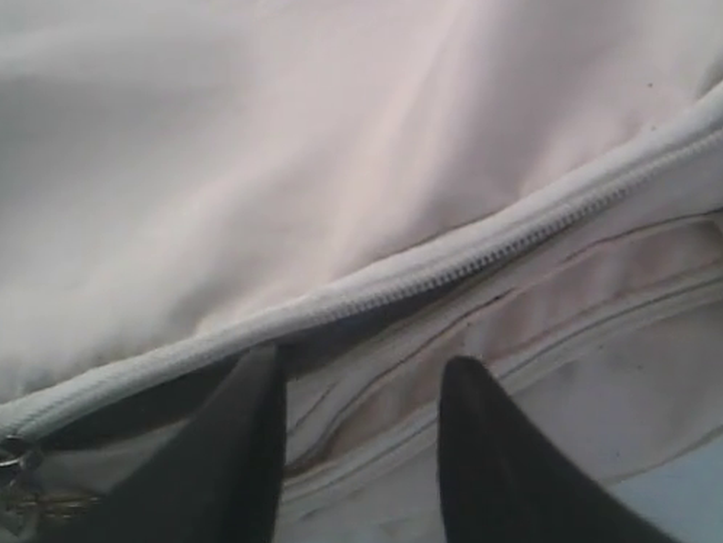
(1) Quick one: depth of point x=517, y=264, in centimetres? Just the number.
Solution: 16.0
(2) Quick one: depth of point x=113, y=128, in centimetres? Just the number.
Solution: 22.9
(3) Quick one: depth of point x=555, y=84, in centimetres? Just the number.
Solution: 16.4
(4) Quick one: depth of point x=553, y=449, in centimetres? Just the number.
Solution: 8.9
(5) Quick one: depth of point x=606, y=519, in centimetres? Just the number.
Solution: 7.6
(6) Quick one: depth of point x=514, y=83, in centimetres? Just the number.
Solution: 16.4
